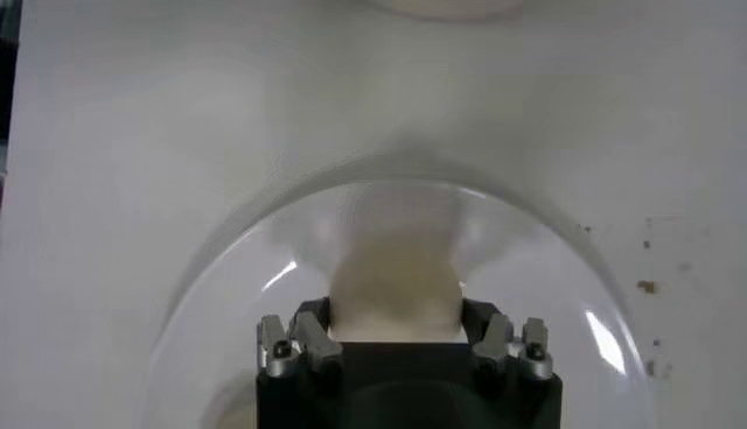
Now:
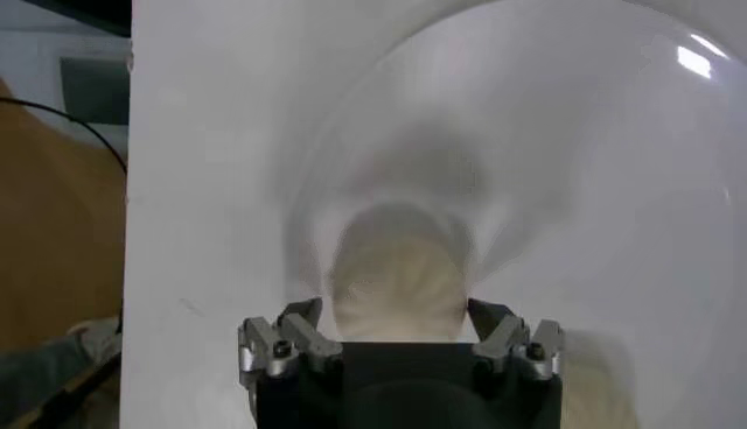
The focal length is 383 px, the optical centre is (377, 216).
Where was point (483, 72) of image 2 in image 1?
[323, 243]
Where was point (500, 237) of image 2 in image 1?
hidden
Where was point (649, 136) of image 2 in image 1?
[471, 286]
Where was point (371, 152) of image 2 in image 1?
[228, 318]
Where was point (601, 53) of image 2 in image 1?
[419, 222]
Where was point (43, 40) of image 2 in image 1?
out of view
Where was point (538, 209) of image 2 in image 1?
hidden
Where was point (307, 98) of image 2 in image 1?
[171, 270]
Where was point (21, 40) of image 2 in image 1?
out of view
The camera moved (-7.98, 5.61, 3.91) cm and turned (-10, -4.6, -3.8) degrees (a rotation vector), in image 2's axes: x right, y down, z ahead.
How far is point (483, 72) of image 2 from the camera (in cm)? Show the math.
Same point in image 1: (323, 243)
Lens distortion: small
With the camera's turn undone = (323, 243) rotated by (10, 4.6, 3.8) degrees = (355, 173)
Parallax in x = 355 - 483 = -128 px
Pixels from centre = 355 - 377 = -22 px
Depth = (focal length * move right - pixels from centre * move ahead) / parallax = (383 * (-7.98) - (-22) * 3.91) / (-128) = (-3056.34 - (-86.02)) / (-128) = -2970.32 / (-128) = 23.2 cm
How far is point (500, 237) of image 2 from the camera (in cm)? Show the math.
Same point in image 1: hidden, so can't triangulate
Depth by eye ~ 24.4 cm
